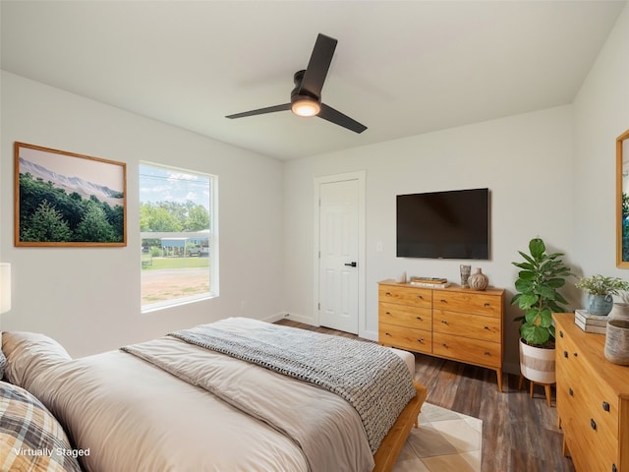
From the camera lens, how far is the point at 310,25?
167 centimetres

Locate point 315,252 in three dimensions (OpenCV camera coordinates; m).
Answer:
(0.02, 0.25, 4.40)

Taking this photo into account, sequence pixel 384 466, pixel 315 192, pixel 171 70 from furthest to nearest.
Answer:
pixel 315 192
pixel 171 70
pixel 384 466

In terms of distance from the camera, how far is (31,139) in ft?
7.43

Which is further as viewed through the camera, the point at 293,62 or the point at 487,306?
the point at 487,306

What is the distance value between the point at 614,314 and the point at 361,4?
2.01 metres

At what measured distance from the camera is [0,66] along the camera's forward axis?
2.07 meters

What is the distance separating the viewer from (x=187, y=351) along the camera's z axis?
1.74 metres

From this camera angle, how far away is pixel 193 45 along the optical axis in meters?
1.85

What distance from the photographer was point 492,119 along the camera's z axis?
9.84 feet

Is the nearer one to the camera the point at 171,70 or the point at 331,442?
the point at 331,442

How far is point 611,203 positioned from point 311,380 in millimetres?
2091

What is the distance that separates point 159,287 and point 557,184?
421 centimetres

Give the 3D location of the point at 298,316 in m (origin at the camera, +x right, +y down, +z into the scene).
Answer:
(-0.26, 1.28, 4.61)

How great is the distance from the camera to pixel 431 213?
3.31 meters

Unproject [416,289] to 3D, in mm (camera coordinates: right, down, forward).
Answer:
(1056, 556, 2988)

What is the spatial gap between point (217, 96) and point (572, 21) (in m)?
2.46

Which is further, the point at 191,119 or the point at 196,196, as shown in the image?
the point at 196,196

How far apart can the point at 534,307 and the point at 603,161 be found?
49.7 inches

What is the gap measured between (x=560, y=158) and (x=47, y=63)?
4.28 metres

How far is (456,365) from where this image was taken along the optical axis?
10.1 ft

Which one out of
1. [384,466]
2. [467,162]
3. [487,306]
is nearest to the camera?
[384,466]

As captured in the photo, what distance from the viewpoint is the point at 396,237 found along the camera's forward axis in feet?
11.8
